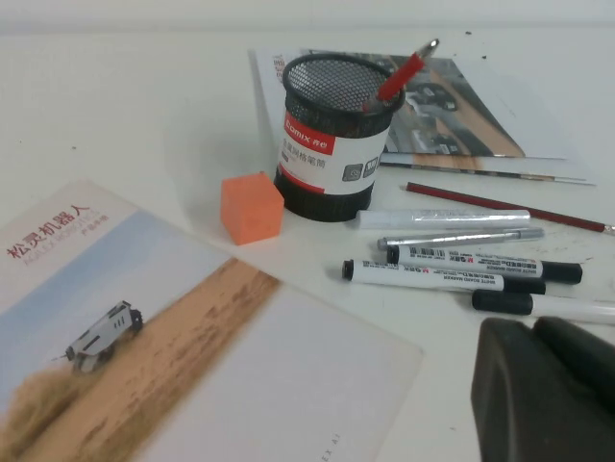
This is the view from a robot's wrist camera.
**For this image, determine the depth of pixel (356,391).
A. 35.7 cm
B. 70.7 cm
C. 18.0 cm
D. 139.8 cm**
A

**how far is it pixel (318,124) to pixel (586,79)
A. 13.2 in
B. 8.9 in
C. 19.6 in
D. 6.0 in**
C

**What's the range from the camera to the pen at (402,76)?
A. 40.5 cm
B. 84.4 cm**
A

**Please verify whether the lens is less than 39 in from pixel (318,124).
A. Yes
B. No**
A

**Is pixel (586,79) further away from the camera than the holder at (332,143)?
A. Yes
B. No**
A

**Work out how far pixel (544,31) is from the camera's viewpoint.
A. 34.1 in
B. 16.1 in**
A

